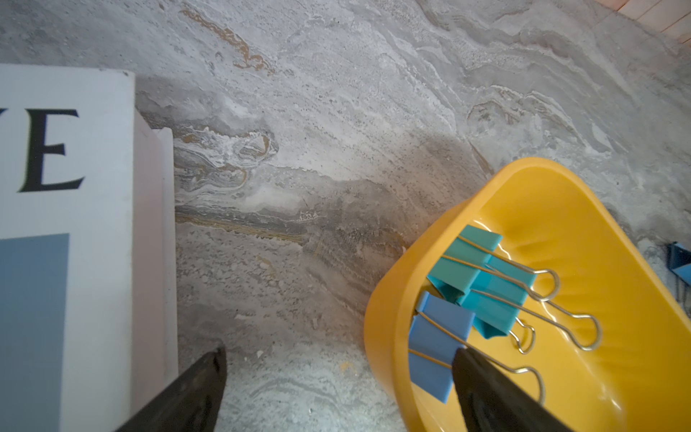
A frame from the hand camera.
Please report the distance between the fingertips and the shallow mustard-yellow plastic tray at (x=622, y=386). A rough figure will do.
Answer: Something like 0.23m.
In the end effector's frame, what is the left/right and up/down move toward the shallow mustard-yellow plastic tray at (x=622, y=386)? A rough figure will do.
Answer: You'd move 0.20m right and 0.09m down.
